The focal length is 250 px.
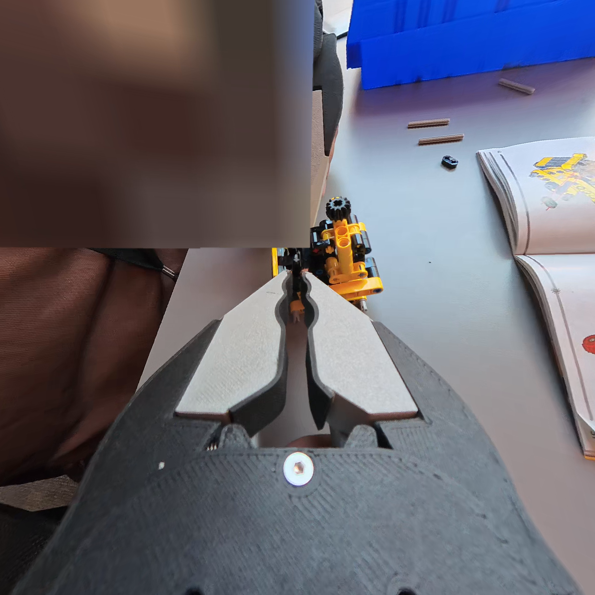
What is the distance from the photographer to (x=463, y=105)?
0.269m

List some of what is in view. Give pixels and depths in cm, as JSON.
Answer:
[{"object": "black connector", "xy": [449, 162], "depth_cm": 22.6}, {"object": "model", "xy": [346, 257], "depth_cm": 14.0}, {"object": "open instruction booklet", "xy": [547, 209], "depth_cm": 16.7}, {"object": "blue bin", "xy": [467, 38], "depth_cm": 26.6}]

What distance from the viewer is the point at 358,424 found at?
65 millimetres

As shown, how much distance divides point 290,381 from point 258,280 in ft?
0.293

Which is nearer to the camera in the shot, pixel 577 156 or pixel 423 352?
pixel 423 352

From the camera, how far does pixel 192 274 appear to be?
23.1cm

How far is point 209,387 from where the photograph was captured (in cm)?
7.0

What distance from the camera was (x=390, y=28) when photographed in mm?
269

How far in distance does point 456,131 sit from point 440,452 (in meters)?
0.308

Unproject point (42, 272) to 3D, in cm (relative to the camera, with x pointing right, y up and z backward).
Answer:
(-20.6, 2.0, -20.1)

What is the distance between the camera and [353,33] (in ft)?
0.913

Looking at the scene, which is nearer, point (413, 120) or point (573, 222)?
point (573, 222)

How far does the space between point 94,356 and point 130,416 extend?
230mm

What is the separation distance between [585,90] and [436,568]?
405 mm

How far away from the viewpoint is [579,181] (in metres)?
0.171

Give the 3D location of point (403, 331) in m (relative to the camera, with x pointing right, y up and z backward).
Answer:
(0.070, -0.022, -0.165)

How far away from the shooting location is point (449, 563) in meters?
0.039

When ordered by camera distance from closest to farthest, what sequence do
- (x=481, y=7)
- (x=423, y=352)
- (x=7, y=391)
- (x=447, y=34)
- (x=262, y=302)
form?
(x=262, y=302) < (x=423, y=352) < (x=7, y=391) < (x=481, y=7) < (x=447, y=34)
